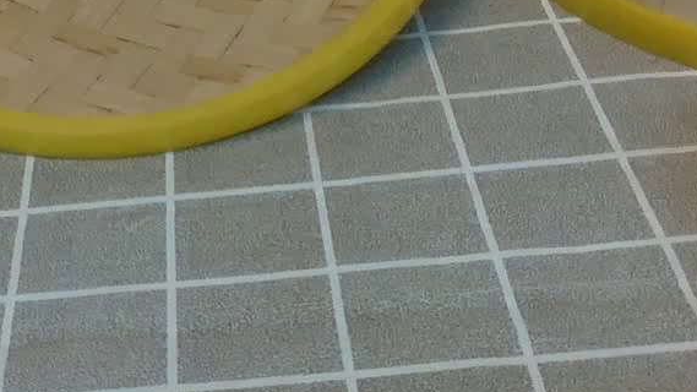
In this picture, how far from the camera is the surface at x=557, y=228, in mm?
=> about 338 mm
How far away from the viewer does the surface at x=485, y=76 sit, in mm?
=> about 396 mm
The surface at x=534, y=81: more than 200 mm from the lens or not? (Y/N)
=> Y
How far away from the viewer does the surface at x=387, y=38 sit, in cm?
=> about 38.4 cm
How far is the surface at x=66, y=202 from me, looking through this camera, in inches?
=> about 13.5 in
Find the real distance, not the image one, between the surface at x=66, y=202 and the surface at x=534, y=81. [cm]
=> about 16.6 cm
